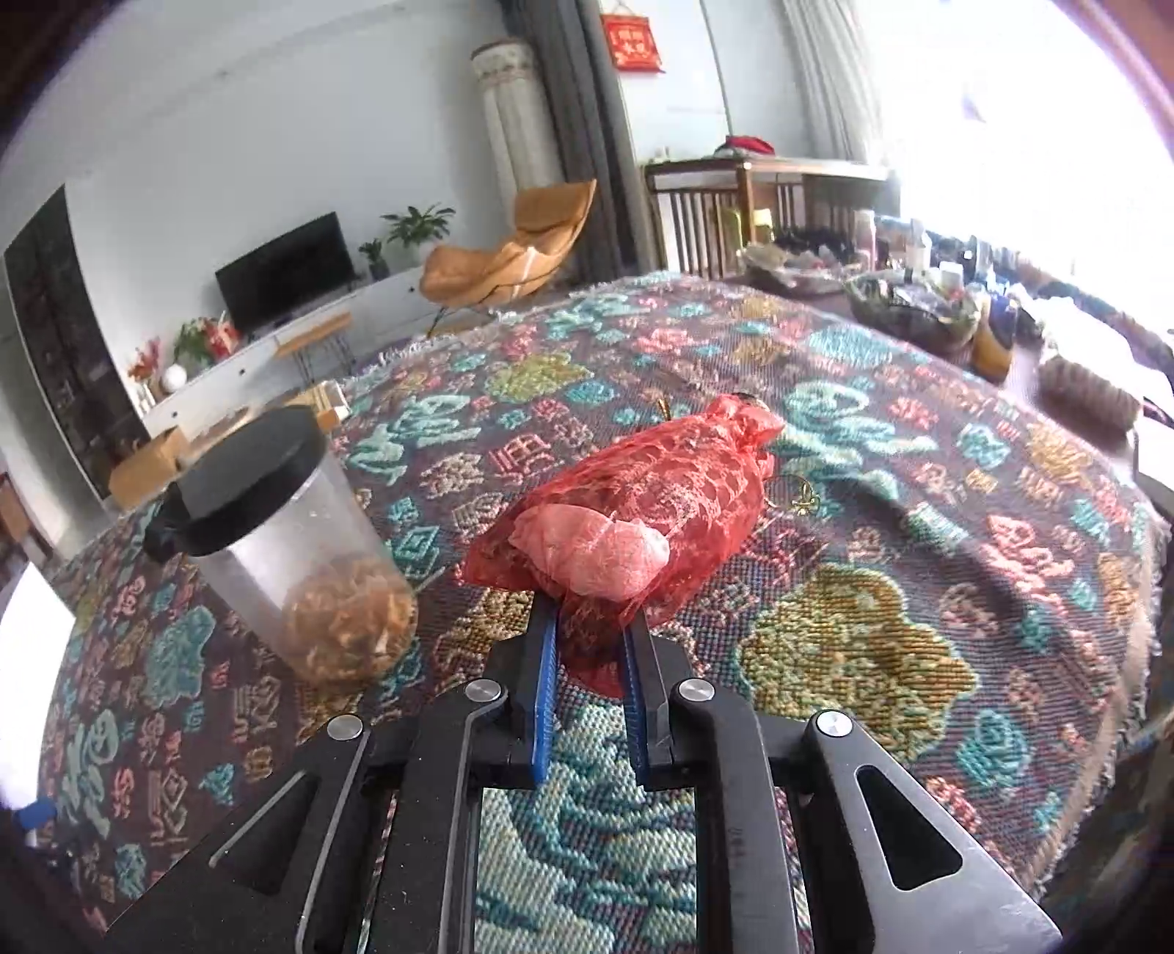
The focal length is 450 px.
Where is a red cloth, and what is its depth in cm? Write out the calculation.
Location: (687, 478)
Edge pixels: (576, 464), (710, 575)
Size in the image = √((710 − 576)² + (575 − 464)²) = 174 px
Actual size ≈ 4.8 cm
Distance from the camera = focal length × actual size / size in the image = 450 × 4.8 / 174 = 12.4 cm
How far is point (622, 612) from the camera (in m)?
0.099
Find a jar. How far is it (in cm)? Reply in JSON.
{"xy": [266, 514], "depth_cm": 13.4}
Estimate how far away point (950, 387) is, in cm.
28.6
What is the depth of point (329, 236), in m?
2.147
